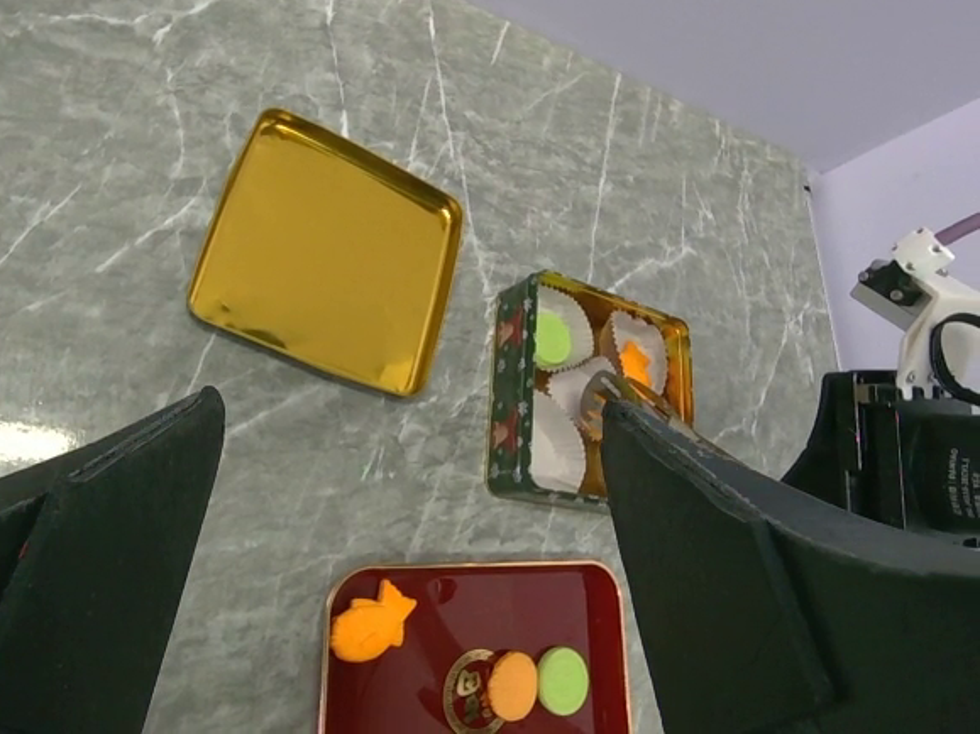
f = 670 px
Q: Given that the green cookie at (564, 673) won't move, must the orange fish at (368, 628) go left or right to reach it?
A: right
Q: In a straight line, is the red tray at (478, 611) more than 88 centimeters from where the gripper's fingertips are?
A: no
Q: Would the fingertips overshoot the orange fish if the gripper advanced 7 centimeters?
A: yes
